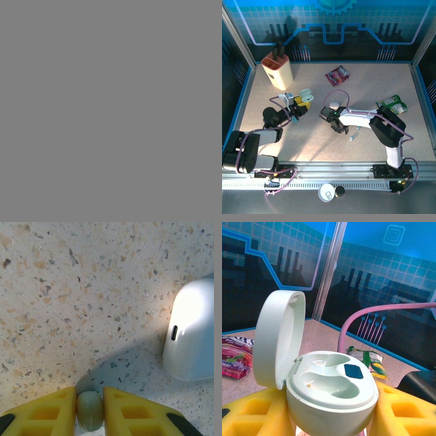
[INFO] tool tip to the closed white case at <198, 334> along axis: 1.1 centimeters.
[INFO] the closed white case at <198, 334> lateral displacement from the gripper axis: 5.6 centimeters to the right.
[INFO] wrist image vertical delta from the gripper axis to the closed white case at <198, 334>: 3.1 centimeters up.
